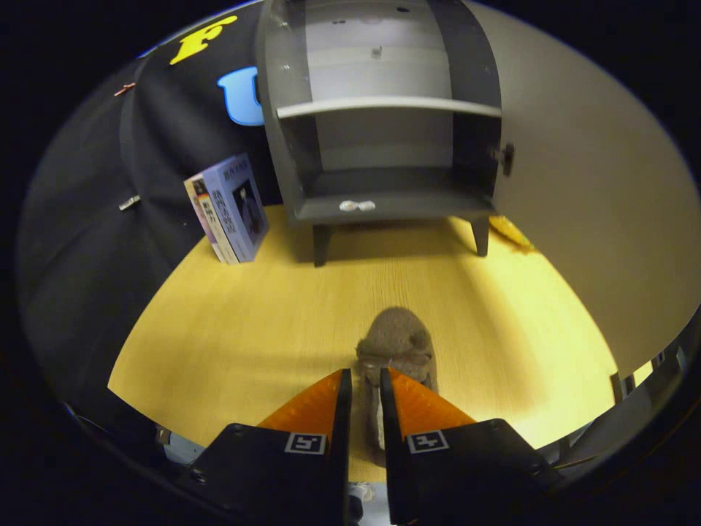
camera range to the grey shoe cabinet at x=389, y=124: 506 millimetres
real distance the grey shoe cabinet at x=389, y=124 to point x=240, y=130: 440 millimetres
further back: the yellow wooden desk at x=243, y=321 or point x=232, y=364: The yellow wooden desk at x=243, y=321
